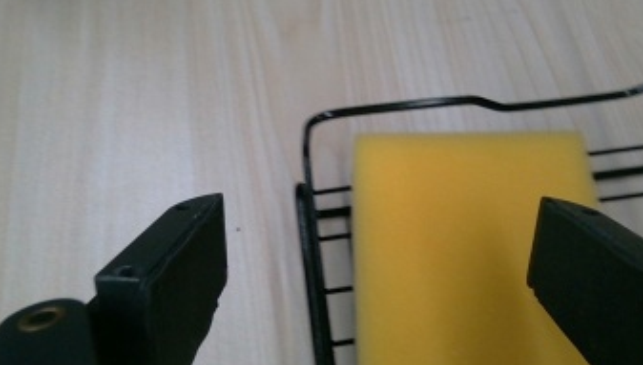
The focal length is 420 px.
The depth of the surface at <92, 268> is 182 mm.
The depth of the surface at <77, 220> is 189 mm.
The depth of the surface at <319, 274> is 178 mm.
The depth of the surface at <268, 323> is 172 mm.
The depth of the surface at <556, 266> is 84 mm.
